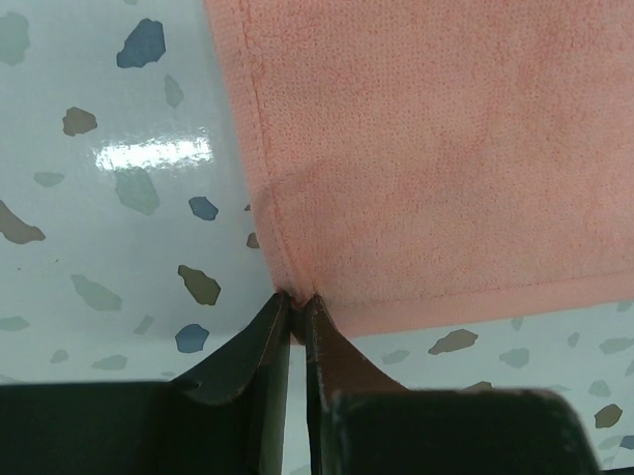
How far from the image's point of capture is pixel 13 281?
0.454 ft

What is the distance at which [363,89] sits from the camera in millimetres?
117

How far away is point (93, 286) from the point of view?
0.465 ft

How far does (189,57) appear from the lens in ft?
0.358

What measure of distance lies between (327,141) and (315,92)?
0.015 m

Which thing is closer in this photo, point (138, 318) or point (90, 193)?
point (90, 193)

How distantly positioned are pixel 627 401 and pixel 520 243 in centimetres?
12.5

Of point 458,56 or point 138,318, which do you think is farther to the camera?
point 138,318

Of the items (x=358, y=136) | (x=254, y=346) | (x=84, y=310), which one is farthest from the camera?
(x=84, y=310)

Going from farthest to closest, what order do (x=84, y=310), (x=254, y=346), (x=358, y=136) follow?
(x=84, y=310) > (x=358, y=136) > (x=254, y=346)

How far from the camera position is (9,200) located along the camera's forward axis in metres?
0.124

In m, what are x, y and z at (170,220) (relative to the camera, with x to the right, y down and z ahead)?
(-0.048, -0.005, 0.132)

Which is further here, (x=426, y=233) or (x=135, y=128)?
(x=426, y=233)

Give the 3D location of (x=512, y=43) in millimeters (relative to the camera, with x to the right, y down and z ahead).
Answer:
(56, -55, 114)

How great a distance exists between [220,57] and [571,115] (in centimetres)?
10.8

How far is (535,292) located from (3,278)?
0.195m

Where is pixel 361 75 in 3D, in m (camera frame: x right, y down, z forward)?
(0.013, -0.047, 0.115)

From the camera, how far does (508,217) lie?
14.0 cm

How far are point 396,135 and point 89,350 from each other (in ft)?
0.456

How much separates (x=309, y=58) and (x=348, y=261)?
6.7cm

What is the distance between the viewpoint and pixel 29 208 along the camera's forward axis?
4.96 inches

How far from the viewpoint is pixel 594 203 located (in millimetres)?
140

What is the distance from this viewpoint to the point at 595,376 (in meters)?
0.188
